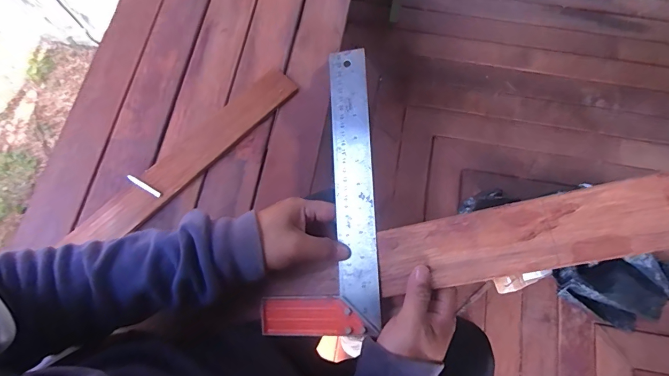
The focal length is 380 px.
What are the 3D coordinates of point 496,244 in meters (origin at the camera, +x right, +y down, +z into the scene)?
(0.153, 0.053, 0.359)

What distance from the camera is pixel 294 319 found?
0.399 m

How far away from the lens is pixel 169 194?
636 millimetres

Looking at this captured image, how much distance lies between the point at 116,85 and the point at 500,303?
3.347 ft

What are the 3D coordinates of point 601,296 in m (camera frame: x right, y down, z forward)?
(0.671, 0.273, 0.954)

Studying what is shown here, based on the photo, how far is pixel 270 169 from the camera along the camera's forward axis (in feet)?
2.175

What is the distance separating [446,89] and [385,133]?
11.05 inches

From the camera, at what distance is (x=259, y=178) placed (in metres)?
0.660

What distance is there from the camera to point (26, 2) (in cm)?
209.8

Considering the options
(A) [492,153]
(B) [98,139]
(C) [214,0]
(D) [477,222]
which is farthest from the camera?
(A) [492,153]

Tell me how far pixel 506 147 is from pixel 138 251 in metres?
1.032

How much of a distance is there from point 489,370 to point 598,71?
1.163 meters

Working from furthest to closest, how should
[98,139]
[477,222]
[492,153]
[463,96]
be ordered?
[463,96] → [492,153] → [98,139] → [477,222]

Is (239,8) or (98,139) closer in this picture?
(98,139)

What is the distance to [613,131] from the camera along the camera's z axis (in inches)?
45.31

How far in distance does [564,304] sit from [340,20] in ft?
2.940

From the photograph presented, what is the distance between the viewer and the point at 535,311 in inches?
39.02

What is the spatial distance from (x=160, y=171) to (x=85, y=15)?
79.42 inches

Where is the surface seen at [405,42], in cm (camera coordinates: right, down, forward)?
(24.2, -49.2, 128.8)

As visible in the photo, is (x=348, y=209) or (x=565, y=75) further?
(x=565, y=75)

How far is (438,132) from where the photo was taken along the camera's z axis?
1.147 metres

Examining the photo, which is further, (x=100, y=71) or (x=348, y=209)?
(x=100, y=71)

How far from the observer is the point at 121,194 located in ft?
2.089
